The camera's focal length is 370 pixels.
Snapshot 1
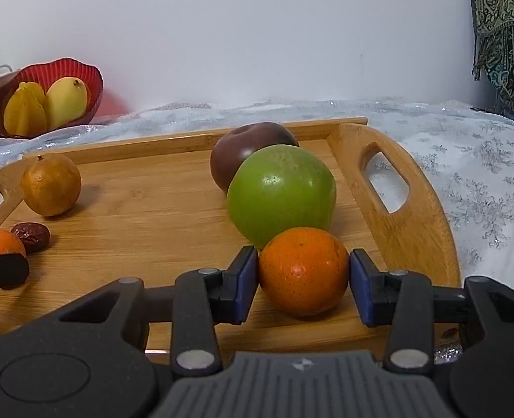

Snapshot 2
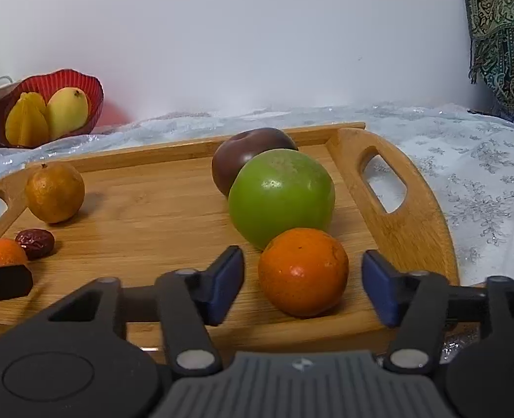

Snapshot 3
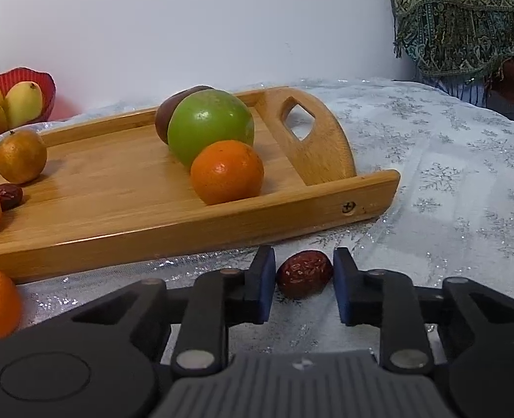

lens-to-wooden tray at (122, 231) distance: 17.6 cm.
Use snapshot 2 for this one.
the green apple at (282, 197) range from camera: 18.2 cm.
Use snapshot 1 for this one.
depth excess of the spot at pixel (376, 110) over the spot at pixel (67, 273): 26.4 cm.
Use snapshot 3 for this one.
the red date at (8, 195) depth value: 24.7 cm.
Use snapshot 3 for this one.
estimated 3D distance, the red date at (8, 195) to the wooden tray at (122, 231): 15.3 cm.
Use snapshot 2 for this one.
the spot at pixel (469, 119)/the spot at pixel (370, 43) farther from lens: The spot at pixel (370, 43).
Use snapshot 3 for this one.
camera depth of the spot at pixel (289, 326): 14.7 cm.
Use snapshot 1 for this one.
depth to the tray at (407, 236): 18.5 cm.
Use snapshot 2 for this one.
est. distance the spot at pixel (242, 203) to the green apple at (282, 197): 2.4 cm.
